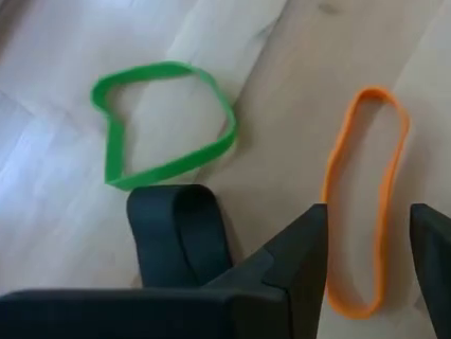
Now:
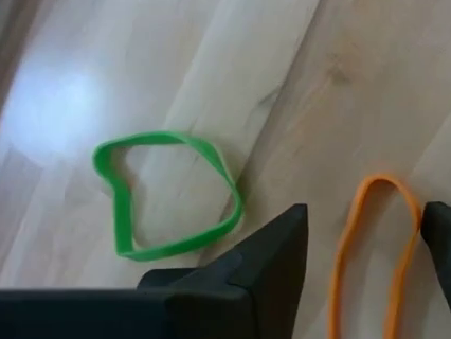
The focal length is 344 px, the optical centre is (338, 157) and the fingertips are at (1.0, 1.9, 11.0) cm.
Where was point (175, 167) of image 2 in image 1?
[173, 97]
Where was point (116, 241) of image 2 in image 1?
[106, 171]
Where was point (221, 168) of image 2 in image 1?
[219, 94]
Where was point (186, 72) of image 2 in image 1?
[192, 15]
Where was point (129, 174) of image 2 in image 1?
[125, 108]
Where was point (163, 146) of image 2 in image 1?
[162, 81]
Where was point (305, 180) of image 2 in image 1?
[298, 99]
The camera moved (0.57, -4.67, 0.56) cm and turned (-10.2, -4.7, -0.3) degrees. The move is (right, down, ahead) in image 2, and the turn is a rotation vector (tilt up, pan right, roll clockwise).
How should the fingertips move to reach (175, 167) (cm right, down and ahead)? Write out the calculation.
Same point in image 1: (173, 97)
Lens distortion: small
Corrected for the turn = (173, 97) rotated by (10.2, 4.7, 0.3) degrees = (200, 34)
Shift in y = 34 − 167 = -133 px
Pixels from centre = 34 − 157 = -123 px
Depth = (focal length × move down − pixels from centre × move ahead) ÷ shift = (344 × (-4.67) − (-123) × 0.56) ÷ (-133) = (-1606.48 − (-68.88)) ÷ (-133) = -1537.6 ÷ (-133) = 11.6 cm
Right of the camera = (x − centre x) × depth ÷ focal length = (175 − 338) × 11.6 ÷ 344 = -5.5 cm
Down from the camera = (y − centre y) × depth ÷ focal length = (167 − 157) × 11.6 ÷ 344 = 0.3 cm
From the fingertips = (right, down, depth) − fingertips = (-5.5, 0.3, 11.6) − (1.0, 1.9, 11.0) = (-6.5, -1.6, 0.6) cm
Between the fingers? no
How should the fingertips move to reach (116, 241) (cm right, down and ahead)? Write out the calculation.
Same point in image 1: (106, 171)
Lens distortion: small
Corrected for the turn = (106, 171) rotated by (10.2, 4.7, 0.3) degrees = (143, 109)
Shift in y = 109 − 241 = -132 px
Pixels from centre = 109 − 157 = -48 px
Depth = (focal length × move down − pixels from centre × move ahead) ÷ shift = (344 × (-4.67) − (-48) × 0.56) ÷ (-132) = (-1606.48 − (-26.88)) ÷ (-132) = -1579.6 ÷ (-132) = 12.0 cm
Right of the camera = (x − centre x) × depth ÷ focal length = (116 − 338) × 12.0 ÷ 344 = -7.7 cm
Down from the camera = (y − centre y) × depth ÷ focal length = (241 − 157) × 12.0 ÷ 344 = 2.9 cm
From the fingertips = (right, down, depth) − fingertips = (-7.7, 2.9, 12.0) − (1.0, 1.9, 11.0) = (-8.7, 1.0, 1.0) cm
Between the fingers? no
